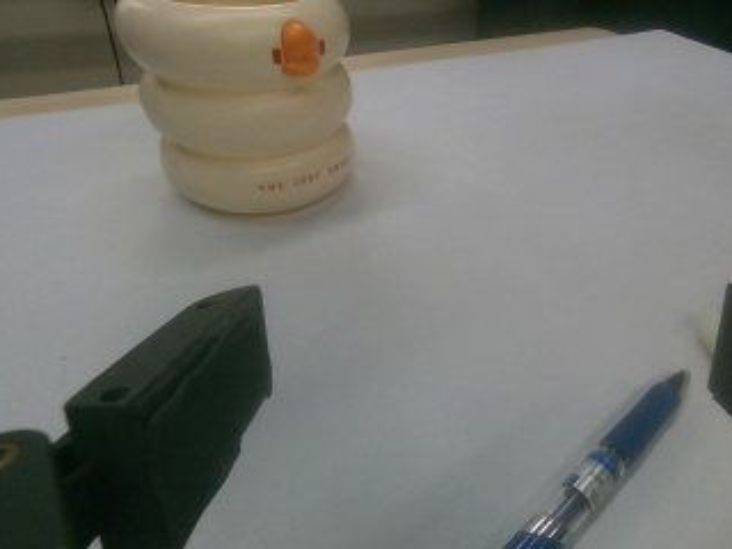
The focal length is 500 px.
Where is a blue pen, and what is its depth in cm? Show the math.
Pixel: (554, 527)
Endpoints: (591, 455), (621, 483)
Apparent size = √((621 − 591)² + (483 − 455)²) = 41 px
Actual size ≈ 1.3 cm
Distance = focal length × actual size ÷ apparent size = 500 × 1.3 ÷ 41 = 15.9 cm
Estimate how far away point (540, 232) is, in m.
0.269
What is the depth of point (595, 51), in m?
0.535
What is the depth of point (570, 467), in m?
0.167
